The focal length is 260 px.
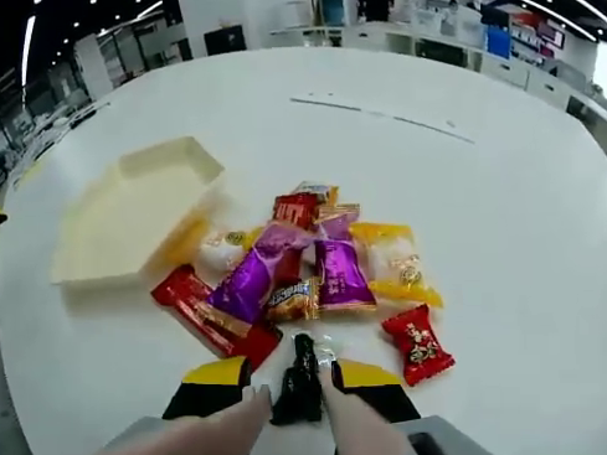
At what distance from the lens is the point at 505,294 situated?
0.473ft

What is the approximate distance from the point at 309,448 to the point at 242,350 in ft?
0.221

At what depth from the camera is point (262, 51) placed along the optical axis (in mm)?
897

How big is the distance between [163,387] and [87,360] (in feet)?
0.266

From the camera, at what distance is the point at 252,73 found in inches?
23.72

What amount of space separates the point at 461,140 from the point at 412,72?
0.365 meters

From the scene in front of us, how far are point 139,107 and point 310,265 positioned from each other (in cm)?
74.1

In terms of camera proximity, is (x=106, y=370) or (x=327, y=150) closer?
(x=106, y=370)

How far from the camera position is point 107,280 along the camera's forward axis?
154mm

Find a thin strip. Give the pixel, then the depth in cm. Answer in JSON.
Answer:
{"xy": [411, 122], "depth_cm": 32.3}

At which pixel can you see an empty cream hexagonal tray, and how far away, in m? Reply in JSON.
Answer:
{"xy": [121, 212], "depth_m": 0.241}

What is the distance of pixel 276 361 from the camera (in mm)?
135

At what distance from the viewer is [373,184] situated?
234 mm

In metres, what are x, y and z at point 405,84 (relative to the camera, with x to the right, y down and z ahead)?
(0.206, -0.290, 0.446)

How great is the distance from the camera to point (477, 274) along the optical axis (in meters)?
0.159

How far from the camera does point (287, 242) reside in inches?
6.20

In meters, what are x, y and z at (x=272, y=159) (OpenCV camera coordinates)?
(-0.033, -0.074, 0.278)

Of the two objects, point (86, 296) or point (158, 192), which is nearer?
point (86, 296)

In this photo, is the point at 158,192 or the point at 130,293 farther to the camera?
the point at 158,192

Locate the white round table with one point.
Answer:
(530, 206)
